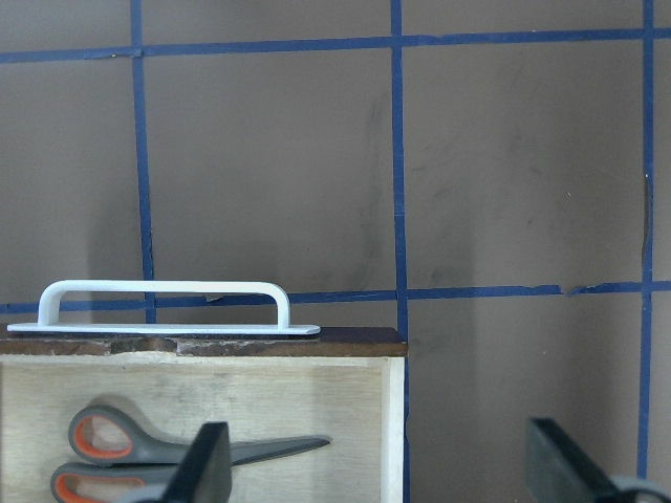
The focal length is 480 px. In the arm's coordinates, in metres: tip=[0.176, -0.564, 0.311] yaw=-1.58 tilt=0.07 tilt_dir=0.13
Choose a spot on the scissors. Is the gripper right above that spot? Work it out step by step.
Scissors: at (131, 460)
Going straight down, the gripper lands at: (360, 344)
Error right in the image ~ -0.164 m
Error up in the image ~ -0.093 m
Image right, in the arm's axes = (cos(yaw), sin(yaw)) = (cos(-1.58), sin(-1.58)) = (-0.009, -1.000)
Image up, in the arm's axes = (-sin(yaw), cos(yaw)) = (1.000, -0.009)
Move = error right * image right + error up * image up = -0.164 * (-0.009, -1.000) + (-0.093) * (1.000, -0.009) = (-0.092, 0.165) m
Target = tip + move = (0.176, -0.564) + (-0.092, 0.165) = (0.084, -0.399) m
Distance to move = sqrt((-0.092)**2 + 0.165**2) = 0.189 m
Lined up (within 0.02 m)? 0.189 >= 0.02, so no
